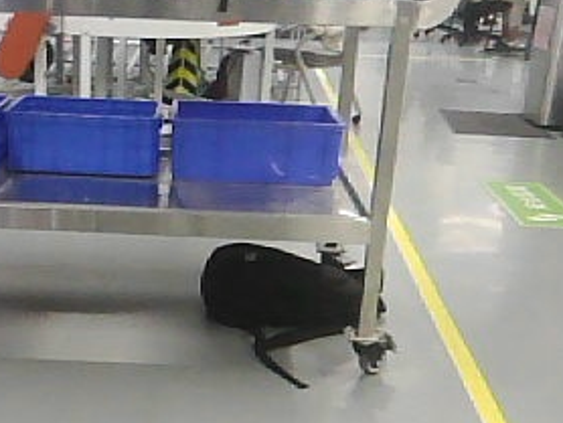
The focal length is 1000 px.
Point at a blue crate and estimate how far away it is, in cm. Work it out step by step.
Location: (223, 142)
Opposite edges: (172, 139), (340, 146)
Span in pixels = √((340 - 172)² + (146 - 139)²) = 168 px
Physical span ≈ 43.4 cm
Depth = focal length × physical span / span in pixels = 1000 × 43.4 / 168 = 258.3 cm
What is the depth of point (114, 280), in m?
2.955
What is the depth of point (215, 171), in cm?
261.7
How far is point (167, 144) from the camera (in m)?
2.772
